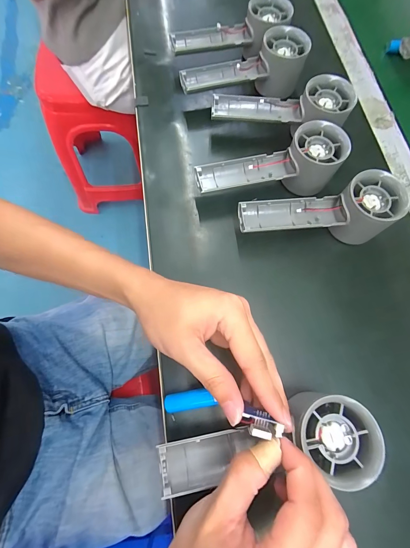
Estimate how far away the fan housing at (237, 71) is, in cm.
34.4
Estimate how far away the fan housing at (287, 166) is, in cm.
29.4
